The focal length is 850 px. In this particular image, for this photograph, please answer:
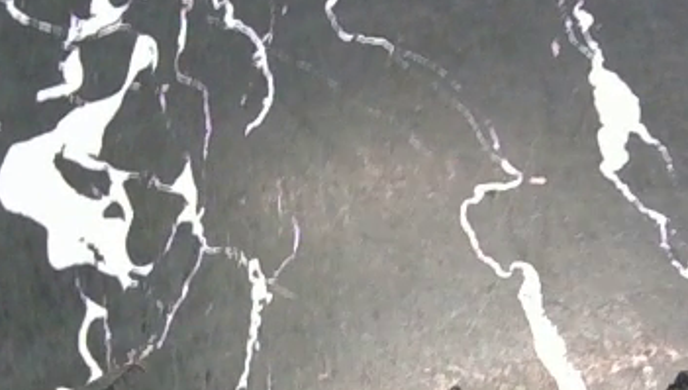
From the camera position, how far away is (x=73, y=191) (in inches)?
7.29

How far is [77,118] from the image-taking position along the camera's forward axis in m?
0.192

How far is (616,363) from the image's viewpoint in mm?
176

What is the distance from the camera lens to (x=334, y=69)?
0.202m

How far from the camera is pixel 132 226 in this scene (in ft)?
0.599

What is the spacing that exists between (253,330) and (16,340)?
0.046 meters

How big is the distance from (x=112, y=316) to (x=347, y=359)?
0.048 metres

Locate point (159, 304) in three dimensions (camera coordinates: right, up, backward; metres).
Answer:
(-0.037, -0.023, -0.176)

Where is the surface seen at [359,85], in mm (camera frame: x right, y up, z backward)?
(4, 25, -200)

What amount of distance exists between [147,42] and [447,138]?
0.234 ft

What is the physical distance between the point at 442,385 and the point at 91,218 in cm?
8.1

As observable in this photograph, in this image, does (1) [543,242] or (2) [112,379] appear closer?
(2) [112,379]

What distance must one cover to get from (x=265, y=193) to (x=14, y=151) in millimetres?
53

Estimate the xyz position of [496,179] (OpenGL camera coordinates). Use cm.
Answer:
(3.5, 0.3, -19.2)

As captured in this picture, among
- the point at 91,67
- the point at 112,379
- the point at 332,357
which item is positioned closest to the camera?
the point at 112,379

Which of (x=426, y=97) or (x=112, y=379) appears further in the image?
(x=426, y=97)

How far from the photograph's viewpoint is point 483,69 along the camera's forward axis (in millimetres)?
204

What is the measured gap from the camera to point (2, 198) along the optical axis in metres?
0.184

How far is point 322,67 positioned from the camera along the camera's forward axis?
0.202m

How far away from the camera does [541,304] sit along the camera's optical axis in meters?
0.181

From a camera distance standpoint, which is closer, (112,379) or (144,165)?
(112,379)

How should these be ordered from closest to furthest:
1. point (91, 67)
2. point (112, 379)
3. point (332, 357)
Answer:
point (112, 379), point (332, 357), point (91, 67)

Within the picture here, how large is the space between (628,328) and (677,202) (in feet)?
0.112
